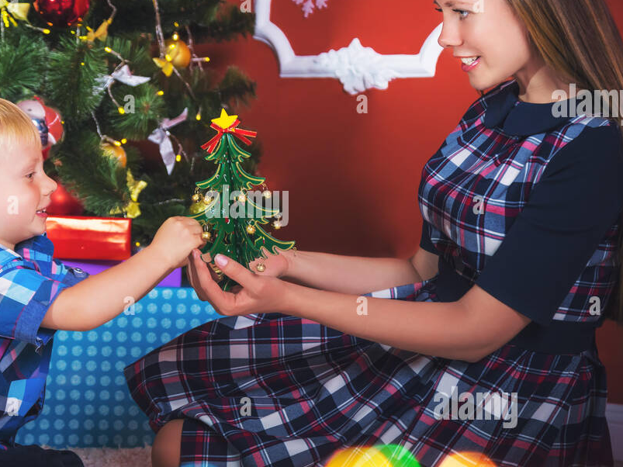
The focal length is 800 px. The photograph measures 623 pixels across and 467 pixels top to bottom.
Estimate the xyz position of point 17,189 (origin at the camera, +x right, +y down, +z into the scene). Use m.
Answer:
(-0.46, -0.07, 1.21)

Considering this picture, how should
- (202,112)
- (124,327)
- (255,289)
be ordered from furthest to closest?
(202,112) → (124,327) → (255,289)

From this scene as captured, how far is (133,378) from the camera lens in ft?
4.43

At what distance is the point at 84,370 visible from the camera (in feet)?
5.33

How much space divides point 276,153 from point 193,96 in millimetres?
524

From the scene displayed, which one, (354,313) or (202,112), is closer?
(354,313)

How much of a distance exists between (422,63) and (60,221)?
4.00ft

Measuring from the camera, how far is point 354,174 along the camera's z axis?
2517 millimetres

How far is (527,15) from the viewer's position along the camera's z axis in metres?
1.22

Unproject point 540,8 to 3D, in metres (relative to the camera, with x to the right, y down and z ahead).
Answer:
(0.33, -0.33, 1.21)

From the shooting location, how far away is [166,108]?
1996 mm

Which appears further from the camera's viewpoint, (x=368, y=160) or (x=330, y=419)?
(x=368, y=160)

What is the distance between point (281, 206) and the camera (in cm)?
261

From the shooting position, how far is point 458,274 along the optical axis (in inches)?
53.5

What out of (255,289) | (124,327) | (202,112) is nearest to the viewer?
(255,289)

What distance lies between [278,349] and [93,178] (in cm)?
76

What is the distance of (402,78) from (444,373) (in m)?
1.37

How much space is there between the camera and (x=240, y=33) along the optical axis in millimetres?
2441

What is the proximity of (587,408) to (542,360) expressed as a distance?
120 mm

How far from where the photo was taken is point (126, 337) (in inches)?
64.2

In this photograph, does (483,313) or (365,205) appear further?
(365,205)

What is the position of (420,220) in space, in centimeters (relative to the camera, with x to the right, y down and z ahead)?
(32, -4, 241)

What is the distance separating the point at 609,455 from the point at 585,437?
0.06 metres
